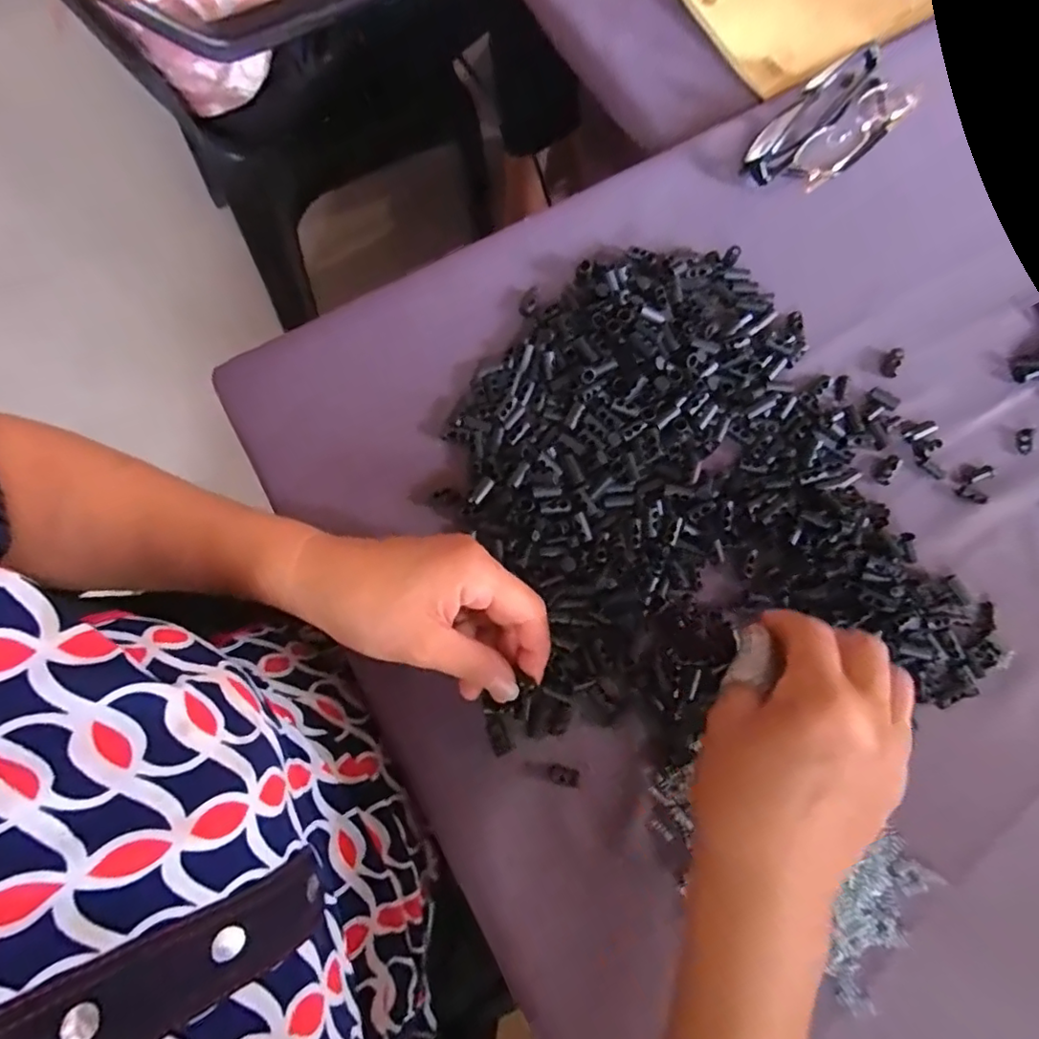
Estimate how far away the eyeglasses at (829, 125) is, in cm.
41.7
